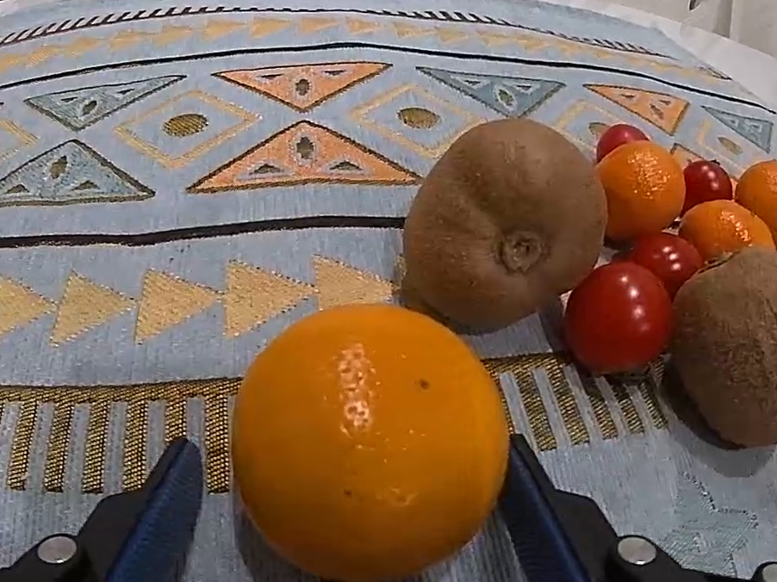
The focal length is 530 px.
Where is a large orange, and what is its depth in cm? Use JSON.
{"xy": [371, 427], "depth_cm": 8.3}
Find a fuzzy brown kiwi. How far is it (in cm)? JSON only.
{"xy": [510, 213], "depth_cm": 12.4}
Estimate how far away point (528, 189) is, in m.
0.122
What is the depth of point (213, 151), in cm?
19.7
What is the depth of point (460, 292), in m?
0.134
